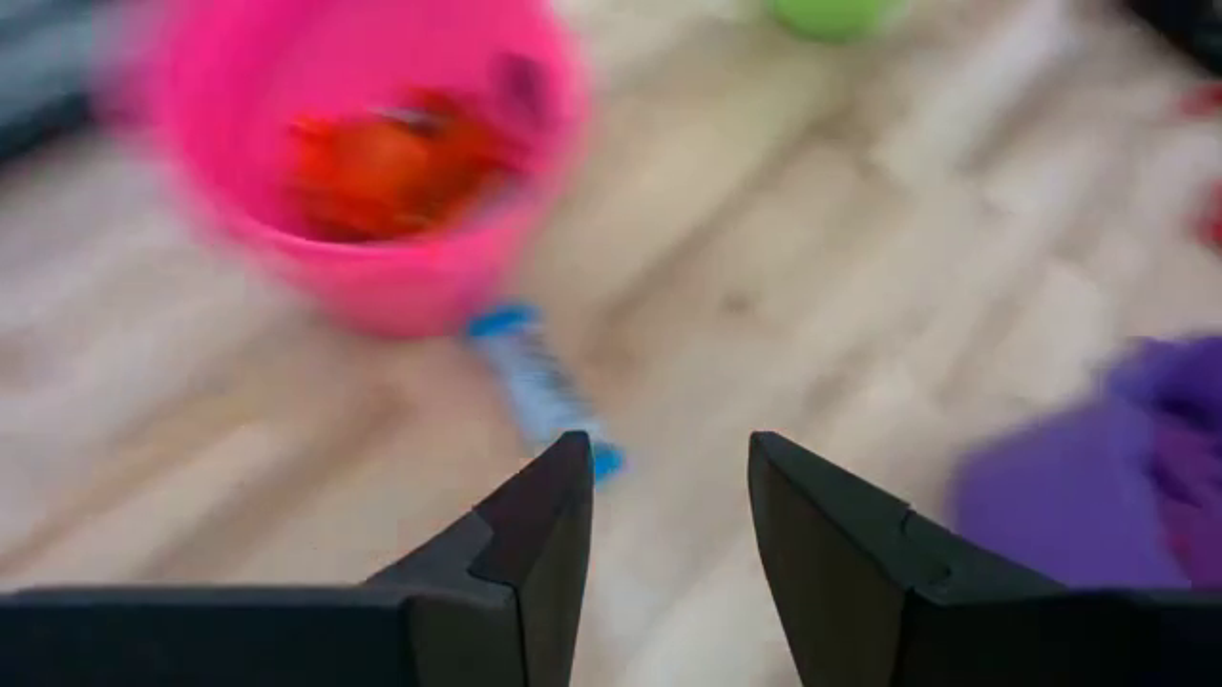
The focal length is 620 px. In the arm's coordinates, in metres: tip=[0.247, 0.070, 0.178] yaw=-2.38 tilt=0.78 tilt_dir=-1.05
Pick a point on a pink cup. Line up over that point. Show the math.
Pink cup: pixel (260, 63)
Where the gripper would land: (547, 549)
Gap right in the image ~ -0.134 m
Gap up in the image ~ 0.181 m
Image right, in the arm's axes = (cos(yaw), sin(yaw)) = (cos(-2.38), sin(-2.38)) = (-0.724, -0.690)
Image up, in the arm's axes = (-sin(yaw), cos(yaw)) = (0.690, -0.724)
Move = gap right * image right + gap up * image up = -0.134 * (-0.724, -0.690) + 0.181 * (0.690, -0.724) = (0.222, -0.039) m
New position = tip + move = (0.247, 0.070) + (0.222, -0.039) = (0.469, 0.031) m
Length of the move = sqrt(0.222**2 + (-0.039)**2) = 0.225 m
Lined up to begin with (within 0.02 m)? 0.225 >= 0.02, so no
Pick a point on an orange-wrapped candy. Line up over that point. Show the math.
Orange-wrapped candy: pixel (396, 168)
Where the gripper would land: (547, 549)
Gap right in the image ~ -0.078 m
Gap up in the image ~ 0.147 m
Image right, in the arm's axes = (cos(yaw), sin(yaw)) = (cos(-2.38), sin(-2.38)) = (-0.724, -0.690)
Image up, in the arm's axes = (-sin(yaw), cos(yaw)) = (0.690, -0.724)
Move = gap right * image right + gap up * image up = -0.078 * (-0.724, -0.690) + 0.147 * (0.690, -0.724) = (0.158, -0.053) m
New position = tip + move = (0.247, 0.070) + (0.158, -0.053) = (0.405, 0.017) m
Length of the move = sqrt(0.158**2 + (-0.053)**2) = 0.167 m
Lined up to begin with (within 0.02 m)? 0.167 >= 0.02, so no
